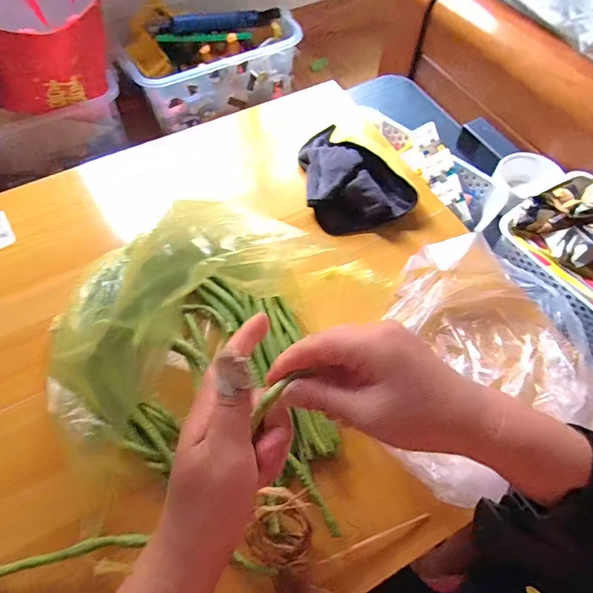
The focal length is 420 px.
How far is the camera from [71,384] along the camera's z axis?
36.8 centimetres

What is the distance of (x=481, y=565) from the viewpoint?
422 mm

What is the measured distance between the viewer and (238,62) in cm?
116.6

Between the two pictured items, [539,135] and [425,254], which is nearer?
[425,254]

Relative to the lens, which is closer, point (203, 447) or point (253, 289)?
point (203, 447)

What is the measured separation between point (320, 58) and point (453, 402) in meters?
1.530

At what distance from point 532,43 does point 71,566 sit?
994 millimetres

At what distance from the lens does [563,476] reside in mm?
244

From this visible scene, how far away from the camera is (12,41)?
85.4 centimetres

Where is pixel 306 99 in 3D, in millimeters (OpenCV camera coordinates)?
(15, -308, 657)

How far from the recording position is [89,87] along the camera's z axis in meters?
1.063

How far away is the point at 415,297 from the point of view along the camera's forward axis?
0.434 metres

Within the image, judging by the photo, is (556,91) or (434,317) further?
(556,91)

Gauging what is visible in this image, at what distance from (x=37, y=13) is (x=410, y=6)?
0.828 meters

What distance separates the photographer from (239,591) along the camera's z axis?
0.341 m

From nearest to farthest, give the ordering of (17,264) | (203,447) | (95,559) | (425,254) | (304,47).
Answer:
(203,447), (95,559), (425,254), (17,264), (304,47)

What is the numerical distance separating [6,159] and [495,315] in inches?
46.91

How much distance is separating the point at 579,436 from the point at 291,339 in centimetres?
24.9

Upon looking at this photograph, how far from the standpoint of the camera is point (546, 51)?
735 mm

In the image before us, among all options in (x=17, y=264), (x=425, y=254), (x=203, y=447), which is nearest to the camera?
(x=203, y=447)

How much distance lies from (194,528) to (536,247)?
598mm

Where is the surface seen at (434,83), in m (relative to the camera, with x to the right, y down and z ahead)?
(0.310, -0.478, 0.939)

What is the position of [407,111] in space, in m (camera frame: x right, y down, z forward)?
(0.260, -0.431, 0.978)
